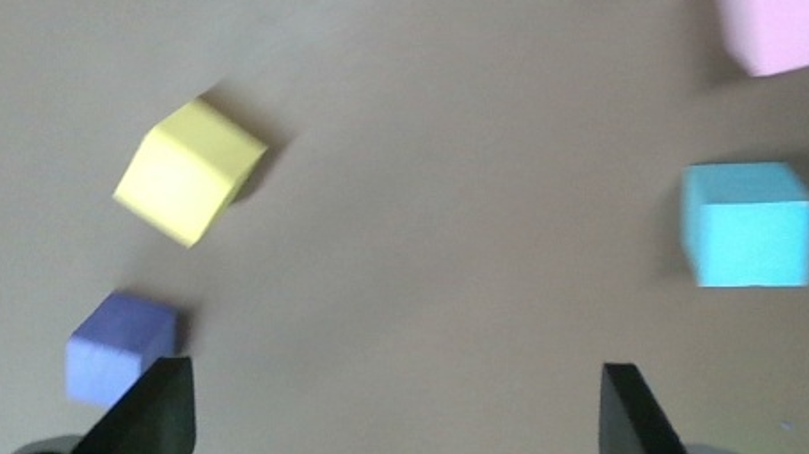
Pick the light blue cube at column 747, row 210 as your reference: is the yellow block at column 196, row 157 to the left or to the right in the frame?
left

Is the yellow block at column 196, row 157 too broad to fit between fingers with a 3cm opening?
yes

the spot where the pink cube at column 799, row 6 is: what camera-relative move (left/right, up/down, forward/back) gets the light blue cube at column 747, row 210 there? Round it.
right: 1cm, then up: 11cm, then back: 5cm

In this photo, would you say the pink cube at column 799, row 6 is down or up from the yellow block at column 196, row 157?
up

